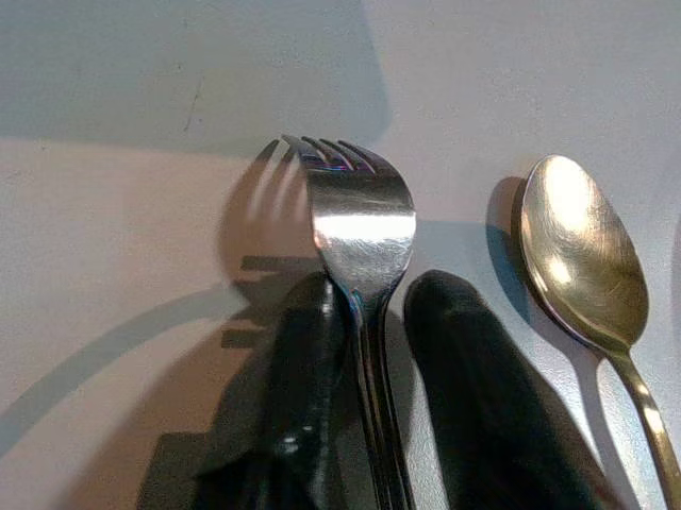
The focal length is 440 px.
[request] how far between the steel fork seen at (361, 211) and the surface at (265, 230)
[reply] Around 3.0 cm
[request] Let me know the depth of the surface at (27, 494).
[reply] Around 8.1 cm
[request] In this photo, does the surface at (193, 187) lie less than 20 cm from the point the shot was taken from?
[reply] Yes
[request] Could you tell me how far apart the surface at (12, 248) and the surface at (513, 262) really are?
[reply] Around 13.5 cm
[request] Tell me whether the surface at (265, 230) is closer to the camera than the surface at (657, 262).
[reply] Yes
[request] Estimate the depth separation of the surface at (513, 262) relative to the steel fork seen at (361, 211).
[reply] Around 2.8 cm
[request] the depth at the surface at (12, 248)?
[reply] Around 10.3 cm
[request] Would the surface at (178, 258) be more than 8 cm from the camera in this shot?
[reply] Yes
